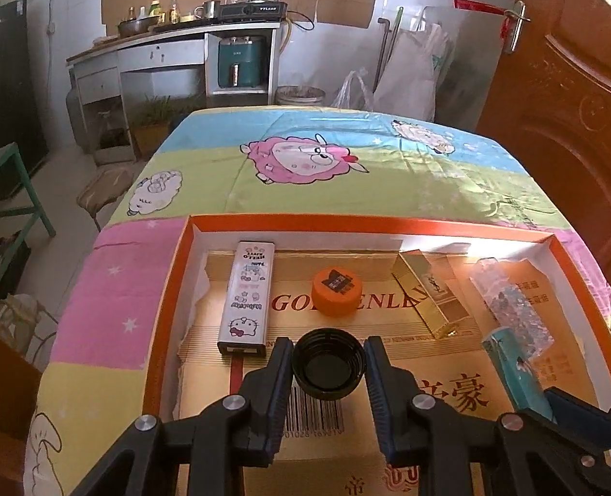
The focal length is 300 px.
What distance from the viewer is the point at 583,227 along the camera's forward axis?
0.431m

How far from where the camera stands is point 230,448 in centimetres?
6.0

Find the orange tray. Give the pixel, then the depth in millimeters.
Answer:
(166, 318), 137 millimeters

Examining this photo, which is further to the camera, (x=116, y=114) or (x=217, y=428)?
(x=116, y=114)

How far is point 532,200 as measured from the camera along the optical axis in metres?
0.307

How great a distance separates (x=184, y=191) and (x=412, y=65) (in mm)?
1234

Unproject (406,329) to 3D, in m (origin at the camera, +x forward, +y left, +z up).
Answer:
(0.164, -0.059, -0.048)

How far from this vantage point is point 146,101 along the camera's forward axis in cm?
145.9

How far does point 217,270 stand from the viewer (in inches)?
7.41

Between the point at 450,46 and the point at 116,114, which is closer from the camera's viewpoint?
the point at 450,46

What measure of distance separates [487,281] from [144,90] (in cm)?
192.2

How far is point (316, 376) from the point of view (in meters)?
0.115

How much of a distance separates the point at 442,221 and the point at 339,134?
0.212 metres

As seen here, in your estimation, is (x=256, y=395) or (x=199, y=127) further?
(x=199, y=127)

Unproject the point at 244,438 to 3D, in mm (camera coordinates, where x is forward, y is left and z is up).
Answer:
(67, 17, -51)

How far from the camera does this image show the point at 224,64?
1278 millimetres

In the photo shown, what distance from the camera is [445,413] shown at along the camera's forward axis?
66 millimetres

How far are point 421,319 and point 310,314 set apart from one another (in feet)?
0.226

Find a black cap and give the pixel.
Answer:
(328, 370)
